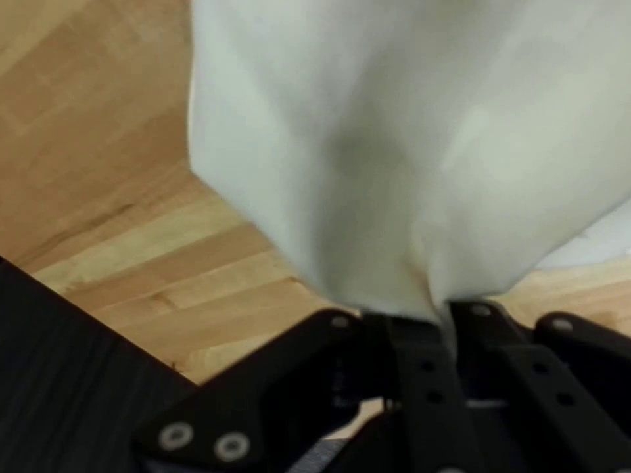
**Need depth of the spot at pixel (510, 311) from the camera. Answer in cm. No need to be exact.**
30

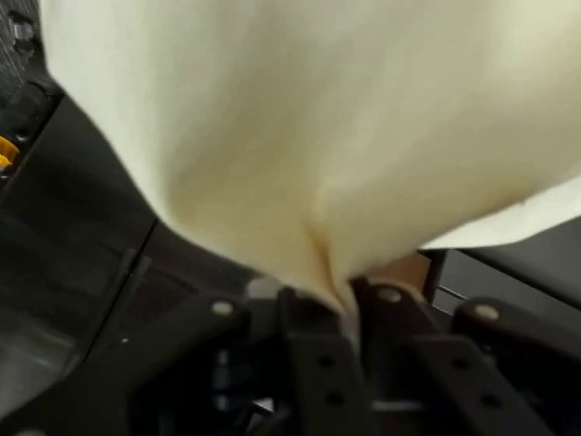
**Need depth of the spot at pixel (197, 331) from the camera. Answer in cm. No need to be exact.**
11

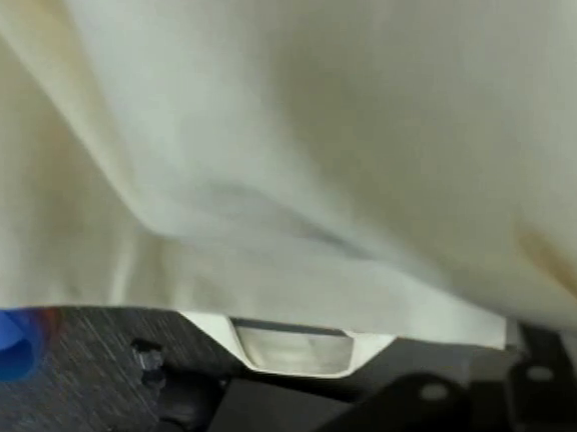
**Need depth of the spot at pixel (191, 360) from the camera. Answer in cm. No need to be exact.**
269

